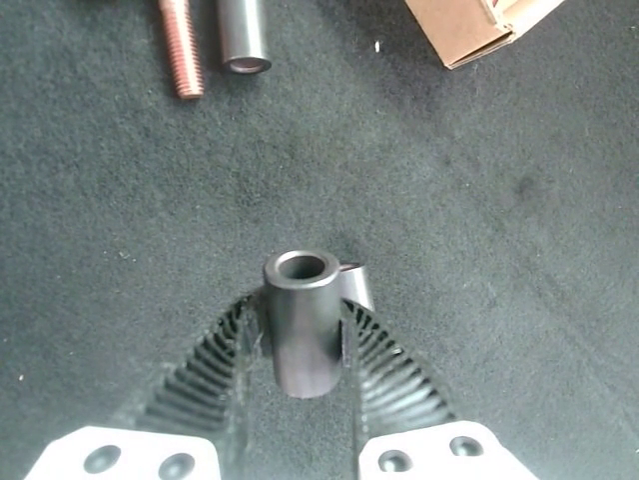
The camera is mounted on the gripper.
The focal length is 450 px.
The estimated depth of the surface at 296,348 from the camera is 12 centimeters.
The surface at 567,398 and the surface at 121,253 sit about 22 centimeters from each other.
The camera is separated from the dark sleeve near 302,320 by 11 centimeters.
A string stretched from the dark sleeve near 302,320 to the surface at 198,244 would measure 7 centimeters.
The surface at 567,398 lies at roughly 22 centimeters from the camera.
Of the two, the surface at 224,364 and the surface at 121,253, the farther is the surface at 121,253.
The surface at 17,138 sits 15 centimeters from the camera.
